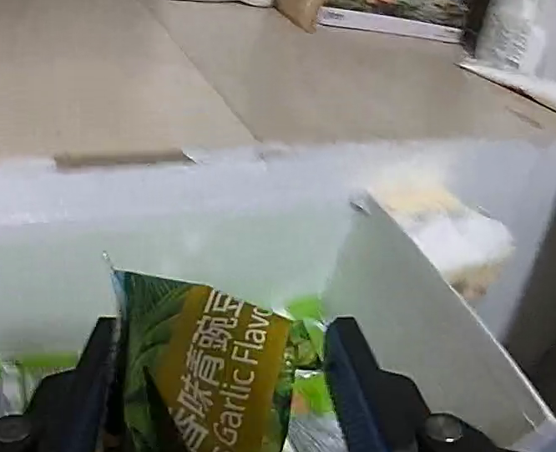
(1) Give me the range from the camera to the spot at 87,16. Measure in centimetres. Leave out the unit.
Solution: 50.8
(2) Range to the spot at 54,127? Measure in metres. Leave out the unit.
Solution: 0.314
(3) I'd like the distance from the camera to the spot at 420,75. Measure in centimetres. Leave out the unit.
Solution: 58.1
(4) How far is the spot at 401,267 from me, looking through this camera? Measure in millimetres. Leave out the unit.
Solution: 322
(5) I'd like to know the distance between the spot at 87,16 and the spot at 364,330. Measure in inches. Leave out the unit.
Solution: 17.2
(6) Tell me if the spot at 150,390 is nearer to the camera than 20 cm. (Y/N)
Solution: Y
